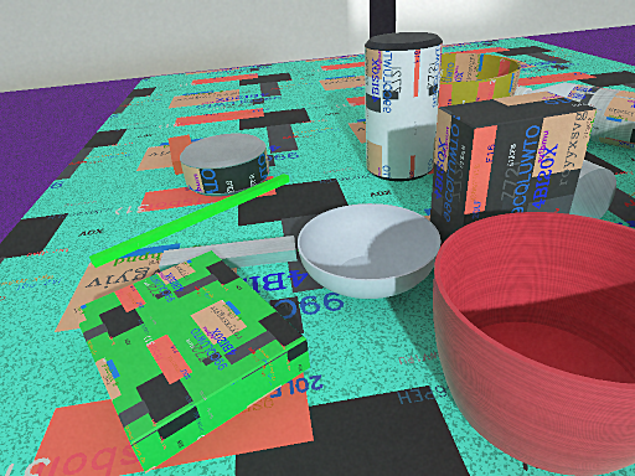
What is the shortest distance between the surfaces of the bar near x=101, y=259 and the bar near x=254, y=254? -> about 3.4cm
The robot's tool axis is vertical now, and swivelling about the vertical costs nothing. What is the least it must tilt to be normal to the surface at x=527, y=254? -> about 85°
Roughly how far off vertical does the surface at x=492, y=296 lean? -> about 14°
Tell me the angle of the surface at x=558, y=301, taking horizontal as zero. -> about 75°
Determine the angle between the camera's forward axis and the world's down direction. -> about 58°
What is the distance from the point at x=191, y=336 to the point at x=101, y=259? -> about 14.6cm
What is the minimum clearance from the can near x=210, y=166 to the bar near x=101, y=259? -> about 0.5cm
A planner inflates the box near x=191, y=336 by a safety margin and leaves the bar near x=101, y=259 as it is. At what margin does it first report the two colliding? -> about 7.4cm
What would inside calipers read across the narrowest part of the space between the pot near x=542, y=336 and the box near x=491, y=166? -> about 3.1cm
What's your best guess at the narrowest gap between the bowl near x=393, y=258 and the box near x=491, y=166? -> about 0.7cm
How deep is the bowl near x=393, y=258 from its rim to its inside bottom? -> about 2.9cm
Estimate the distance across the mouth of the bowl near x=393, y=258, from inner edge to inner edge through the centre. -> about 8.8cm
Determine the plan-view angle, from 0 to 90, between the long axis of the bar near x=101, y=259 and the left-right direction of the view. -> about 43°
